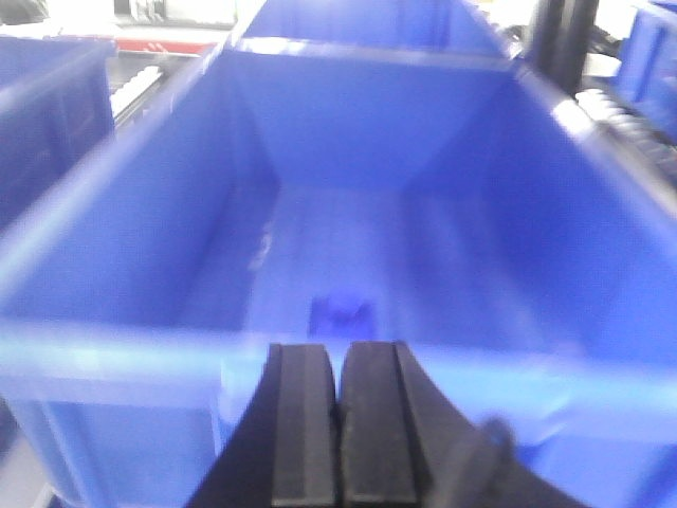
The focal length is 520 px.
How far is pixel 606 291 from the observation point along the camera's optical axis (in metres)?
0.352

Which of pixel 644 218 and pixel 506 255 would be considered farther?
pixel 506 255

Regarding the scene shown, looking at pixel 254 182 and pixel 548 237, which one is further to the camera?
pixel 254 182

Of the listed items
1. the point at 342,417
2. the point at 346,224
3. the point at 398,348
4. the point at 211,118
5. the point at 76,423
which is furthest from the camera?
the point at 346,224

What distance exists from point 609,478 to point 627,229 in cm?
15.9

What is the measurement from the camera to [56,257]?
0.264 meters

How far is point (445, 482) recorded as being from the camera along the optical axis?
7.0 cm

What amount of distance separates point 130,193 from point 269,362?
0.276m

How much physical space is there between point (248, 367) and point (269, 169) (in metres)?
0.475

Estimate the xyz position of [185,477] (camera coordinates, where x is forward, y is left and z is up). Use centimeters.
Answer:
(25.3, 7.4, -11.7)

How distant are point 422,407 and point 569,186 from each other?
1.234ft

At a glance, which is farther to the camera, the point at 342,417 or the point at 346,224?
the point at 346,224

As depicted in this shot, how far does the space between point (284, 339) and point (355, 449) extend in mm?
362

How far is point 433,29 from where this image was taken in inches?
40.21

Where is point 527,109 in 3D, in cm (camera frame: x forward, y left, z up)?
(52.4, -18.8, 12.5)

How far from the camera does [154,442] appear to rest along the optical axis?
0.237 m

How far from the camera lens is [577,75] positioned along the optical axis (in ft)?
2.925

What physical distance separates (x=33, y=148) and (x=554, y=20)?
797 millimetres

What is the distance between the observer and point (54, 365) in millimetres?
197

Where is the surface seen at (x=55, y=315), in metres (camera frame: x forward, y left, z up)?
(0.265, 0.142, -0.041)

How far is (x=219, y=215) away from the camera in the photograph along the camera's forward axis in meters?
0.572

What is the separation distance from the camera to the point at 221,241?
0.546 meters

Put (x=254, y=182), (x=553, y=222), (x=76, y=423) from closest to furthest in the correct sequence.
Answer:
(x=76, y=423) < (x=553, y=222) < (x=254, y=182)
